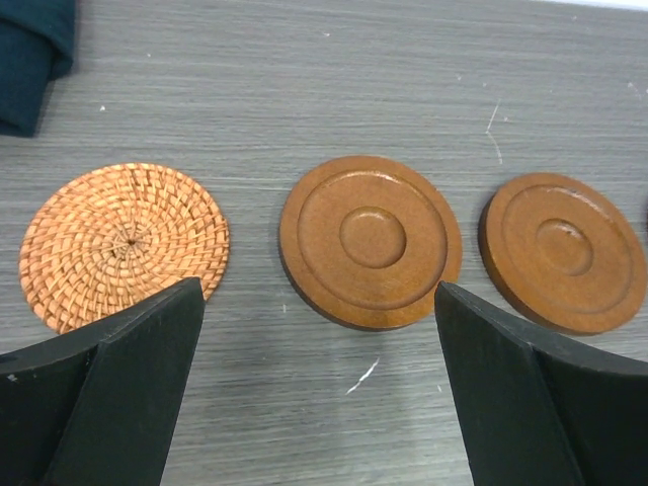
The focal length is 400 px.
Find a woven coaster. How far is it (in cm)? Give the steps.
Position in the image: (129, 230)
Endpoints: (20, 265), (222, 217)
Size in the image = sqrt((222 - 20)^2 + (265 - 217)^2) = 208 px
Actual size ≈ 10.6 cm
Distance = focal length * actual size / size in the image = 400 * 10.6 / 208 = 20.4 cm
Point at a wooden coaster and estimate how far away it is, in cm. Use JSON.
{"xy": [370, 238], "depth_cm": 23.5}
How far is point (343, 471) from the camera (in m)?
0.190
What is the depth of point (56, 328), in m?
0.192
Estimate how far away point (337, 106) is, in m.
0.281
